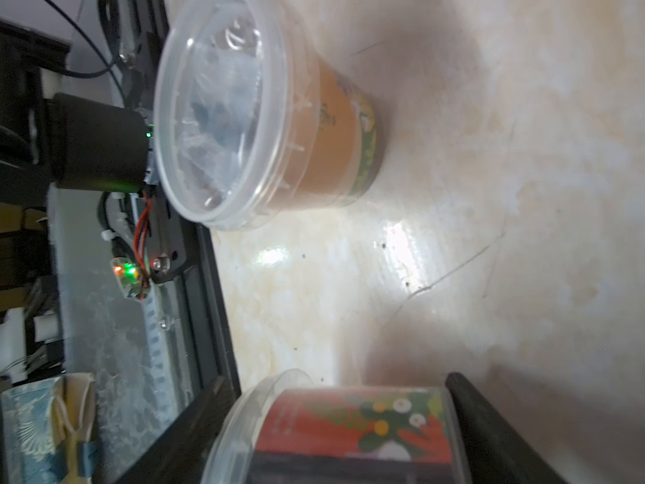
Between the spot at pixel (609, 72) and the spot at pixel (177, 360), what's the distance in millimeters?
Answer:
291
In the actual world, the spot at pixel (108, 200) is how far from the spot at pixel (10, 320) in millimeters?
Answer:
625
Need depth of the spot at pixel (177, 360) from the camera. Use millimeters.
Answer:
244
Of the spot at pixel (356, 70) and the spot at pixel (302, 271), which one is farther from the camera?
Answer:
spot at pixel (302, 271)
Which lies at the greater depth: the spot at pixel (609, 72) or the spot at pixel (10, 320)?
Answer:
spot at pixel (10, 320)
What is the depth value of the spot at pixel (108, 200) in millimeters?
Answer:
315
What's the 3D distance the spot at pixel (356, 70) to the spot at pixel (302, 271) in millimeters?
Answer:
92
